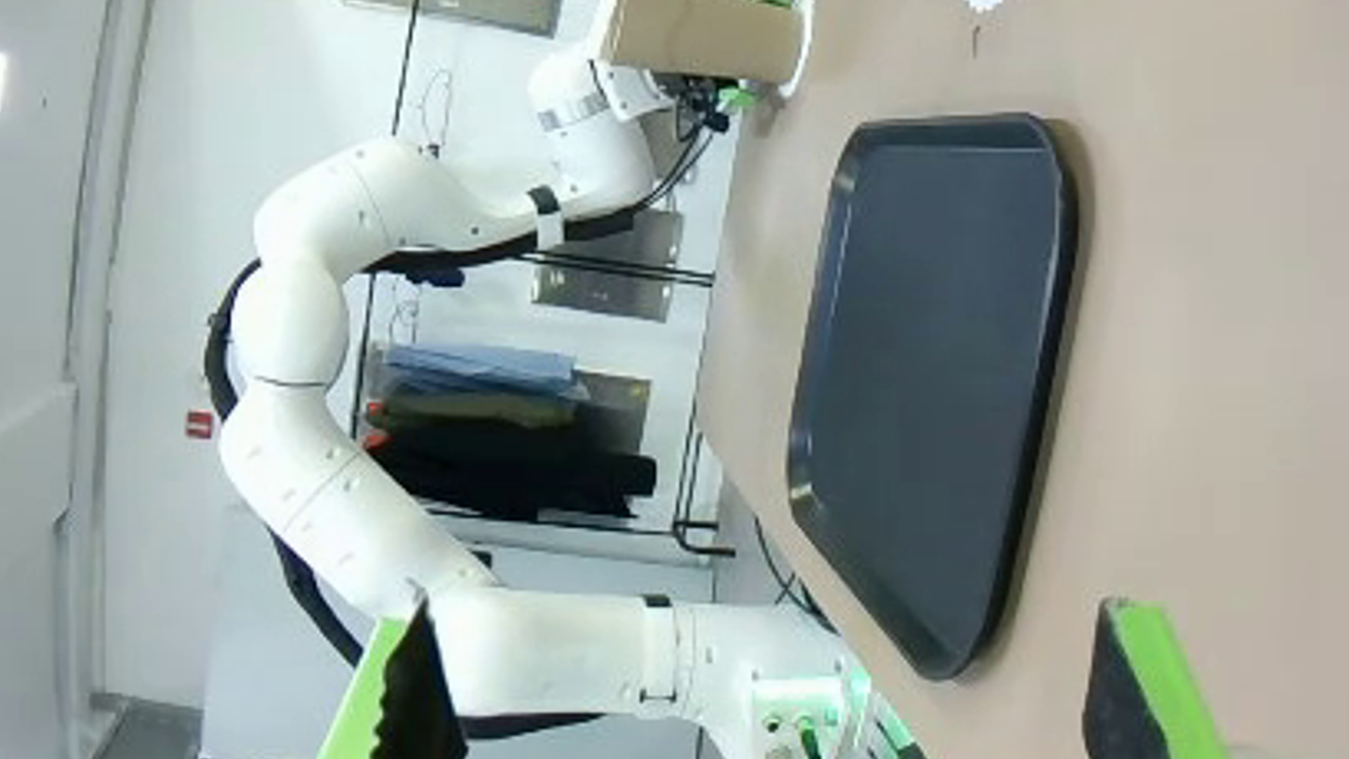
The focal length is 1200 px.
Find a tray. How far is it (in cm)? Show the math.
Position in the image: (938, 367)
Edges: (887, 636), (975, 116)
Span in pixels = √((975 − 887)² + (636 − 116)²) = 527 px
Physical span ≈ 26.4 cm
Depth = focal length × physical span ÷ span in pixels = 1200 × 26.4 ÷ 527 = 60.1 cm
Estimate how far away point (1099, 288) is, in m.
0.464
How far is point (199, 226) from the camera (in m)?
4.148
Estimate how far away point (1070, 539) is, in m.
0.457
